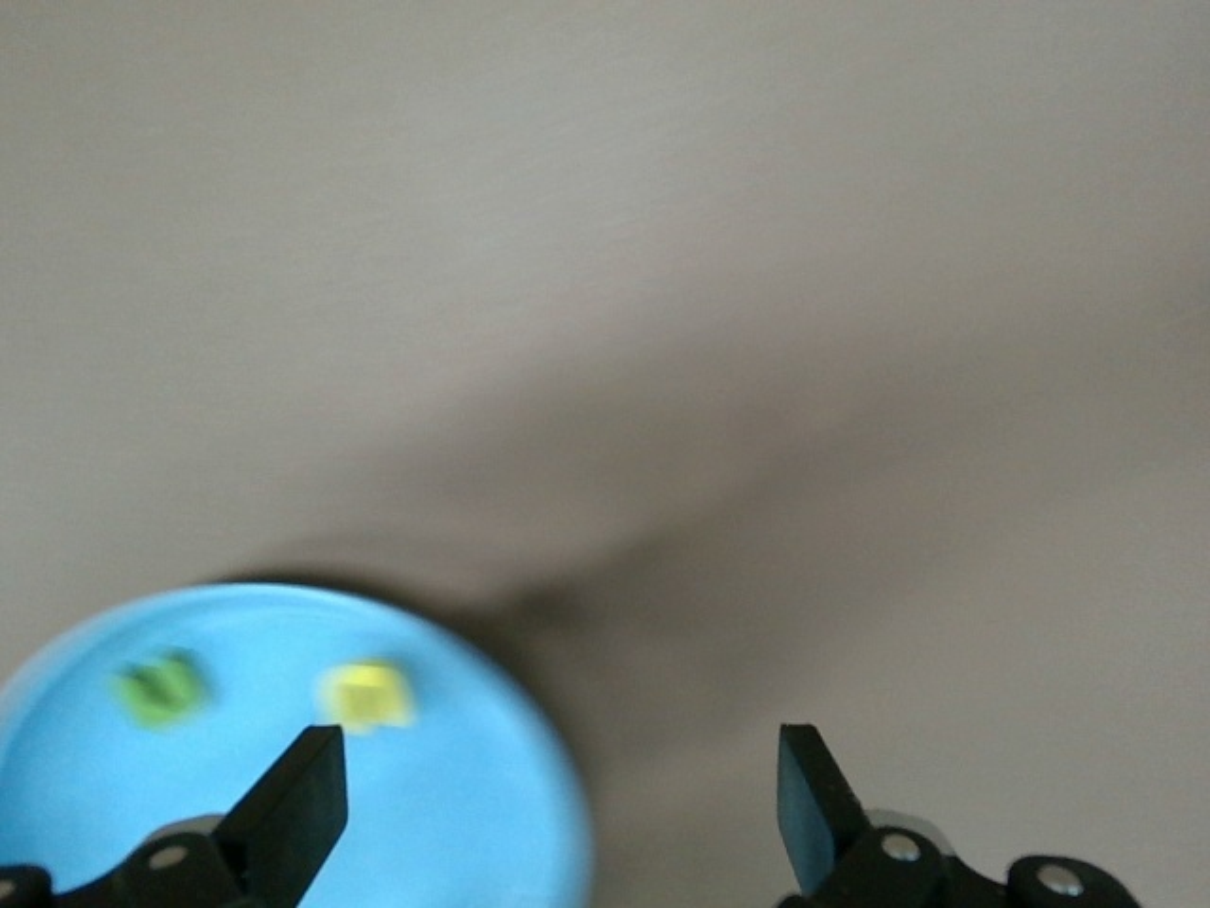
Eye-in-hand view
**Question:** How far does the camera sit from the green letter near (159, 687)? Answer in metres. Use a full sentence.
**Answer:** The range from the camera to the green letter near (159, 687) is 0.248m.

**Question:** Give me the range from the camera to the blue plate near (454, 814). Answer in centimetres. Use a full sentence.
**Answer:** From where the picture was taken, the blue plate near (454, 814) is about 26.5cm away.

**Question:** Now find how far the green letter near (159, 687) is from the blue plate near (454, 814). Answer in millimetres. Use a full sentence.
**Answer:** The real-world distance between the blue plate near (454, 814) and the green letter near (159, 687) is approximately 111mm.

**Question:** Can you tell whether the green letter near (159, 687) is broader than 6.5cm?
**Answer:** nope

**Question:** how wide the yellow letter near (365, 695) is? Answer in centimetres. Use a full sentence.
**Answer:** Measured across, the yellow letter near (365, 695) comes to 3.0cm.

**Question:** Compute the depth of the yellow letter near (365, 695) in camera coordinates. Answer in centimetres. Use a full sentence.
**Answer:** The range from the camera to the yellow letter near (365, 695) is 25.1cm.

